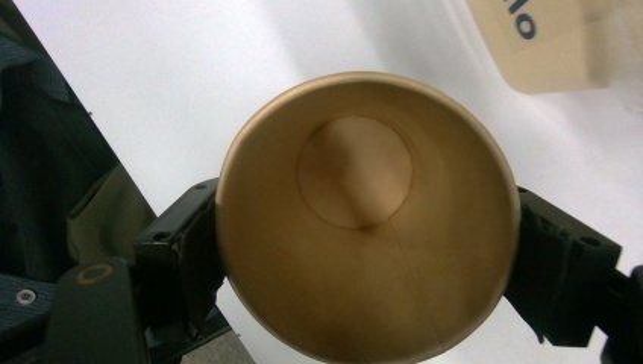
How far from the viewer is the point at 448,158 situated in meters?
0.094

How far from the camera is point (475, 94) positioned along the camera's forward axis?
231 millimetres

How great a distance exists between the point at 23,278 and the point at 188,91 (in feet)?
0.654

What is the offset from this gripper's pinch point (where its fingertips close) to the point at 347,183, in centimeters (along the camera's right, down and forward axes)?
(0.4, -0.6, 4.4)

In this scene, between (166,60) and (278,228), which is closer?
(278,228)

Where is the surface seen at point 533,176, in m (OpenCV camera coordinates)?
(0.156, -0.004, 0.240)

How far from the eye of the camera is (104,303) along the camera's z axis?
0.056 metres

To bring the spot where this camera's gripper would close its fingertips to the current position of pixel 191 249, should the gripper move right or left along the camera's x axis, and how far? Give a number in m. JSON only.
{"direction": "left", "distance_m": 0.037}

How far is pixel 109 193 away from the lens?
0.286m

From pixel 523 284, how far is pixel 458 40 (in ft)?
0.645

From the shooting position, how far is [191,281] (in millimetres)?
71

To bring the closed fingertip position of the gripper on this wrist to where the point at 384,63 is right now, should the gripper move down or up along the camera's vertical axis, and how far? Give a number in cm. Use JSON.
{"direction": "up", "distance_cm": 8.9}

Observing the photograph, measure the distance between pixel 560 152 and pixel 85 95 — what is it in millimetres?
343

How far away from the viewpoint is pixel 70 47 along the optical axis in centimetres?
22.7

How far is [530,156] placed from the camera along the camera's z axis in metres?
0.238

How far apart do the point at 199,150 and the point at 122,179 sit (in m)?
0.103

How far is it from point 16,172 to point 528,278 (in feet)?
1.126

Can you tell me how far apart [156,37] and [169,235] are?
21.1 centimetres

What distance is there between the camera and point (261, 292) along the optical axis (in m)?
0.084

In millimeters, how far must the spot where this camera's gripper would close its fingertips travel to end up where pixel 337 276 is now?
28

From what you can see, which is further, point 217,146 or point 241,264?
point 217,146

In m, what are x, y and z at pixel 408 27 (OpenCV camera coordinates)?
(0.060, -0.105, 0.225)

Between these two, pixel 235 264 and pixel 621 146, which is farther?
pixel 621 146

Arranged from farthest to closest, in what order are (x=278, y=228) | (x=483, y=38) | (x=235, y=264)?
(x=483, y=38) → (x=278, y=228) → (x=235, y=264)

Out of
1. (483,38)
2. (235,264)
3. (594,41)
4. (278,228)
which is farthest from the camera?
(483,38)

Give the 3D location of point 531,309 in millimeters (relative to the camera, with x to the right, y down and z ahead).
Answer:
(49, 30, 76)

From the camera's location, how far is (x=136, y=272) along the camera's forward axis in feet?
0.220
